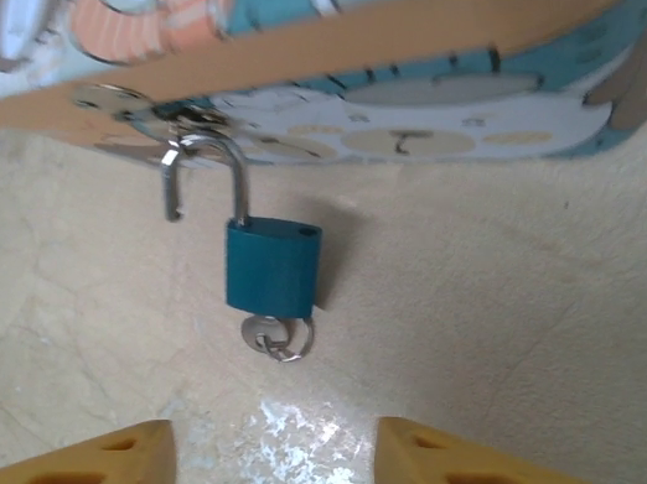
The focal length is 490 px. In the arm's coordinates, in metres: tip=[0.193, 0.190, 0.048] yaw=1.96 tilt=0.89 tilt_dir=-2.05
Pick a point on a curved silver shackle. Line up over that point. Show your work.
Curved silver shackle: at (191, 144)
Spot straight below the gripper: (370, 419)
Offset right in the picture ≈ -0.022 m
Offset up in the picture ≈ 0.064 m
Picture right, in the arm's axes = (cos(yaw), sin(yaw)) = (cos(1.96), sin(1.96)) = (-0.379, 0.925)
Picture up, in the arm's axes = (-sin(yaw), cos(yaw)) = (-0.925, -0.379)
Move = offset right · picture right + offset up · picture up = -0.022 · (-0.379, 0.925) + 0.064 · (-0.925, -0.379) = (-0.051, -0.045) m
New position = tip + move = (0.193, 0.190) + (-0.051, -0.045) = (0.142, 0.145) m
Distance to move = √((-0.051)² + (-0.045)²) = 0.068 m
Lined up to begin with (within 0.02 m)? 0.068 ≥ 0.02, so no
